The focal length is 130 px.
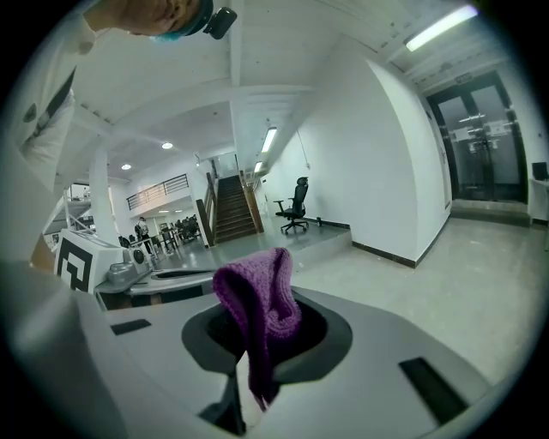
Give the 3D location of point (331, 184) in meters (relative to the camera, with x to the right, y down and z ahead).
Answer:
(1.021, -0.629, 2.052)

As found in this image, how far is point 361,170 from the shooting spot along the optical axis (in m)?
1.39

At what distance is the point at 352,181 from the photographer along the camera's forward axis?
1596mm

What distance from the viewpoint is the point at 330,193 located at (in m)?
2.14

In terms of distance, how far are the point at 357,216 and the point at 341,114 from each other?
1442mm

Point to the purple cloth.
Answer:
[256, 313]

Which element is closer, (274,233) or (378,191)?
(378,191)

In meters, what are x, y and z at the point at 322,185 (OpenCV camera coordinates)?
(0.961, -0.675, 2.290)

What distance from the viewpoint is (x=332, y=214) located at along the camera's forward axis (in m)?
2.27

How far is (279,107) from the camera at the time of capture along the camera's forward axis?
6.851 feet

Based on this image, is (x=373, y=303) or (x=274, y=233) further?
(x=274, y=233)

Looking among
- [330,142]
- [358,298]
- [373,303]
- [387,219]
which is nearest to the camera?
[373,303]

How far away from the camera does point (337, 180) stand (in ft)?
6.17

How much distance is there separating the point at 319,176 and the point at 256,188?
3424 millimetres

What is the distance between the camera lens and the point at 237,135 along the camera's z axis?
2.76m

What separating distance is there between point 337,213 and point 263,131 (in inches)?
105.19

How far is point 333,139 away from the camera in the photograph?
5.403 ft

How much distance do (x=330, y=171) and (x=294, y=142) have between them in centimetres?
134.9
